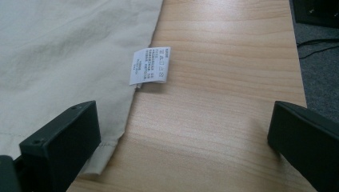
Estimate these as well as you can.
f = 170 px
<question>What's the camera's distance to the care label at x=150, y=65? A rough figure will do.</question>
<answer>5 in</answer>
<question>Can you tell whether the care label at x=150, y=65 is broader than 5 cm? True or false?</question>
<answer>false</answer>
